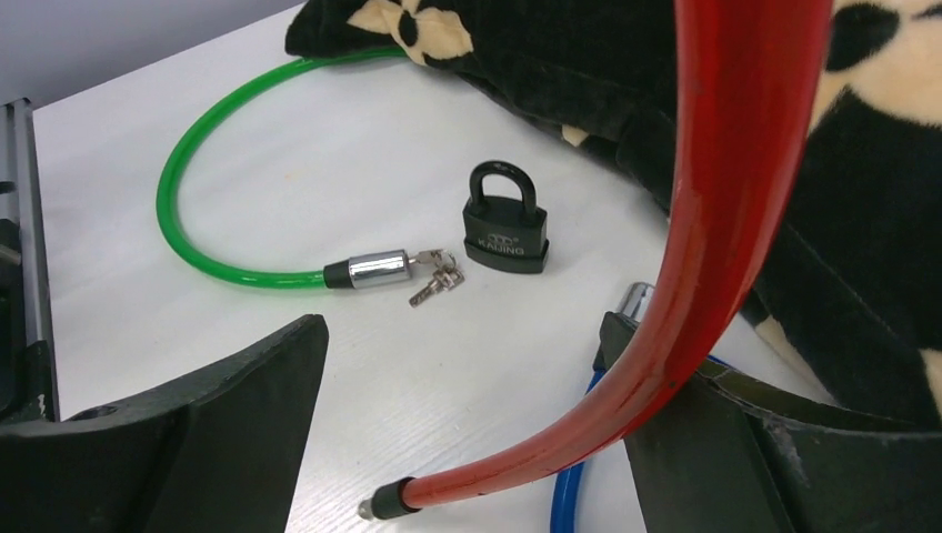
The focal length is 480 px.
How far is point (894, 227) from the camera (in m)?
0.204
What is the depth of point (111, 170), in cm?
44.6
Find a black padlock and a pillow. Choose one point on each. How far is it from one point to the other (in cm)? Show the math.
Black padlock: at (504, 221), depth ≈ 30.0 cm
Pillow: at (570, 60), depth ≈ 32.9 cm
Difference in the image plane ≈ 12.3 cm
Depth difference = 32.9 − 30.0 = 2.9 cm
Distance = √(difference in the image plane² + depth difference²) = √(12.3² + 2.9²) = 12.6 cm
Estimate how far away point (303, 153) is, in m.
0.428
